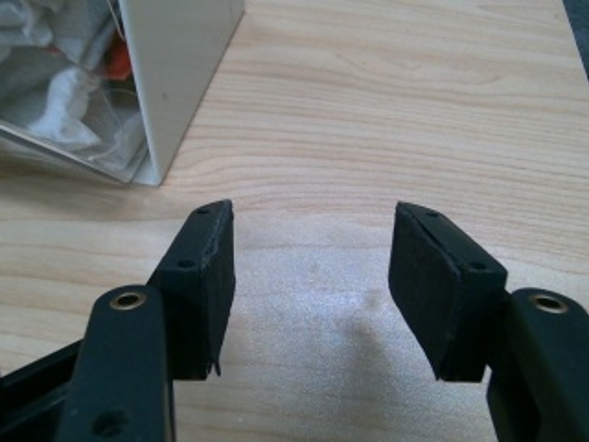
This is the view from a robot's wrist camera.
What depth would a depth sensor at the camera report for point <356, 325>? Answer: About 12 cm
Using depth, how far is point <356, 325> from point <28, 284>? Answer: About 11 cm
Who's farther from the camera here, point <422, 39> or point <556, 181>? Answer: Point <422, 39>
